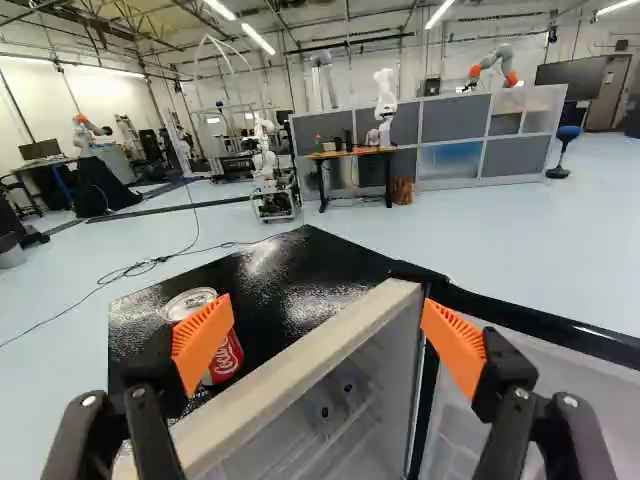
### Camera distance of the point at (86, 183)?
Roughly 161.7in.

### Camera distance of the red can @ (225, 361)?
Roughly 11.8in.

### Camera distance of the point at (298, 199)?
Roughly 133.0in.

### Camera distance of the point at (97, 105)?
Roughly 225.9in.

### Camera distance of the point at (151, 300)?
Roughly 17.8in.

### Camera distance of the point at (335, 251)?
Roughly 21.2in.

